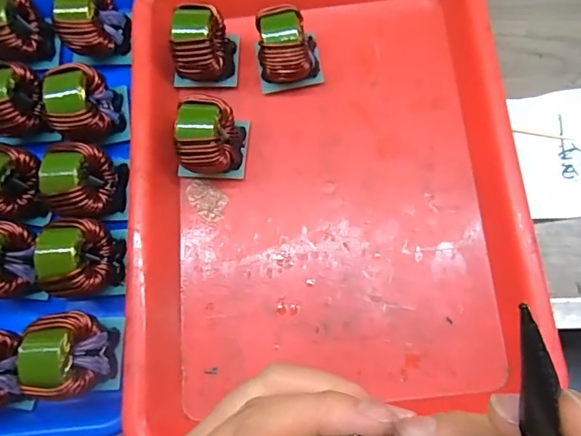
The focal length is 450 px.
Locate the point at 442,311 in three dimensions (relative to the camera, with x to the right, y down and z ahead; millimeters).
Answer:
(101, 61, 286)

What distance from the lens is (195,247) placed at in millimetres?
327

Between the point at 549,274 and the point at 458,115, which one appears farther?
the point at 458,115

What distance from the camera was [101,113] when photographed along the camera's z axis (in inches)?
12.95

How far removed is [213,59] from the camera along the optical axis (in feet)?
1.078

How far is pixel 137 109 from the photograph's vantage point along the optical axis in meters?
0.324

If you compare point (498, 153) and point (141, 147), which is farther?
point (141, 147)

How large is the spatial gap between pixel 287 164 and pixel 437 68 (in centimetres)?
13.6

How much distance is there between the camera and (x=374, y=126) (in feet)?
1.080

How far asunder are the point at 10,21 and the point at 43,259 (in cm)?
17.8

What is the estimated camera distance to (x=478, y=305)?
28.1 cm

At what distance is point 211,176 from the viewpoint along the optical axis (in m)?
0.332

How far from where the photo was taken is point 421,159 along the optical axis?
31.9cm

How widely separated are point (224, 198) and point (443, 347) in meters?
0.182

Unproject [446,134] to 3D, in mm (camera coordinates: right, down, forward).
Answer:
(116, -61, 320)

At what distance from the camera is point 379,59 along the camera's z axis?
1.123 ft

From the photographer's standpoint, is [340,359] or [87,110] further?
[87,110]

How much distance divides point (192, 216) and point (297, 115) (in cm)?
10.7

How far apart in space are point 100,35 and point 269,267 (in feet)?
0.681

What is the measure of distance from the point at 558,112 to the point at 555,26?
0.074 meters

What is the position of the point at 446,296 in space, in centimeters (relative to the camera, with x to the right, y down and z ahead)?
(10.4, 5.2, 28.9)
